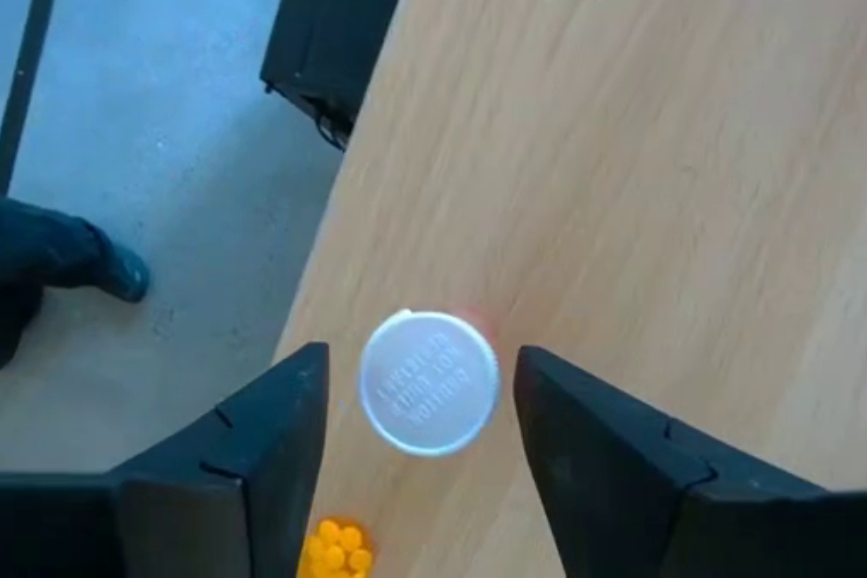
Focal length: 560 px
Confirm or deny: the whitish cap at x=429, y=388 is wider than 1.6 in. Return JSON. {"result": false}
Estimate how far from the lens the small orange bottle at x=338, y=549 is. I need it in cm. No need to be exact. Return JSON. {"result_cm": 17}
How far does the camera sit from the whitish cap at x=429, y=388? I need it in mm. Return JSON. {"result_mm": 99}
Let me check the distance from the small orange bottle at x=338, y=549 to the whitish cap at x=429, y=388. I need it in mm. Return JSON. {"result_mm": 95}
